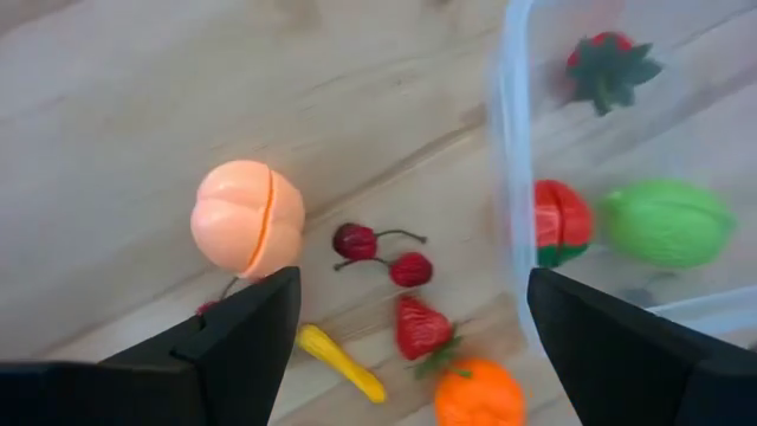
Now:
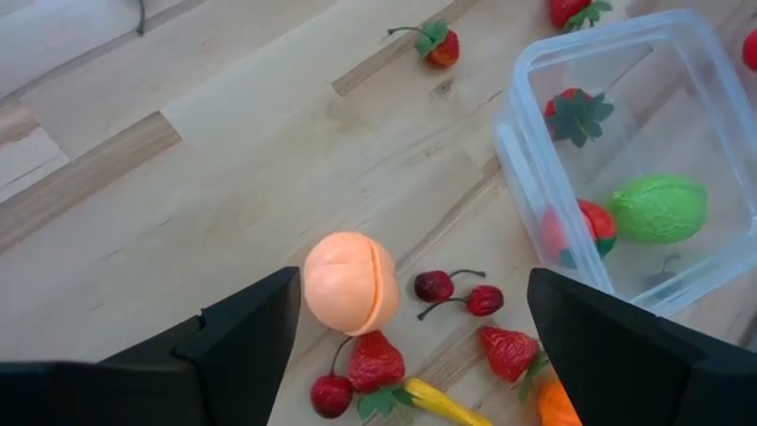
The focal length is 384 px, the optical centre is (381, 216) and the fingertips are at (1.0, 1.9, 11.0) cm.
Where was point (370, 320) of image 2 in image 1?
[252, 266]
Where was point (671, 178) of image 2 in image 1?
[698, 194]
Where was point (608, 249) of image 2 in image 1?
[574, 254]
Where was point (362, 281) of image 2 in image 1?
[249, 224]
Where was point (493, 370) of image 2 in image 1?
[398, 342]
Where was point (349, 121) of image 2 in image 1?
[304, 17]
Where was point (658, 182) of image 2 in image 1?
[673, 196]
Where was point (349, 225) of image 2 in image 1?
[277, 148]
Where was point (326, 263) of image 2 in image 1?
[214, 195]
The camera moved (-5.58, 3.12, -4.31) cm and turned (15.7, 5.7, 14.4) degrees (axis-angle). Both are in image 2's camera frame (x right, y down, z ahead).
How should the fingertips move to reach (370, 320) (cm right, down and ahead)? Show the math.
In image 1: (252, 266)
Lens distortion: small
Corrected for the turn = (252, 266) rotated by (-15.7, -5.7, -14.4) degrees = (227, 425)
Disparity in x = 227 - 370 = -143 px
Pixels from centre = 227 - 381 = -154 px
Depth = (focal length · move right - pixels from centre · move ahead) / disparity = (384 · (-5.58) - (-154) · (-4.31)) / (-143) = (-2142.72 - 663.74) / (-143) = -2806.46 / (-143) = 19.6 cm
Right of the camera = (x - centre x) · depth / focal length = (370 - 381) · 19.6 / 384 = -0.6 cm
Down from the camera = (y - centre y) · depth / focal length = (320 - 216) · 19.6 / 384 = 5.3 cm
From the fingertips = (right, down, depth) - fingertips = (-0.6, 5.3, 19.6) - (1.0, 1.9, 11.0) = (-1.6, 3.4, 8.6) cm
If I closed now, would that point be between the fingertips? no
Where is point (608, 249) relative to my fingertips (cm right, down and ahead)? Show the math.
In image 1: (574, 254)
Lens distortion: small
Corrected for the turn = (574, 254) rotated by (-15.7, -5.7, -14.4) degrees = (553, 314)
Disparity in y = 314 - 249 = 65 px
Pixels from centre = 314 - 216 = 98 px
Depth = (focal length · move down - pixels from centre · move ahead) / disparity = (384 · 3.12 - 98 · (-4.31)) / 65 = (1198.08 - (-422.38)) / 65 = 1620.46 / 65 = 24.9 cm
Right of the camera = (x - centre x) · depth / focal length = (608 - 381) · 24.9 / 384 = 14.7 cm
Down from the camera = (y - centre y) · depth / focal length = (249 - 216) · 24.9 / 384 = 2.1 cm
From the fingertips = (right, down, depth) - fingertips = (14.7, 2.1, 24.9) - (1.0, 1.9, 11.0) = (13.7, 0.2, 13.9) cm
If I closed now, would that point be between the fingertips? no
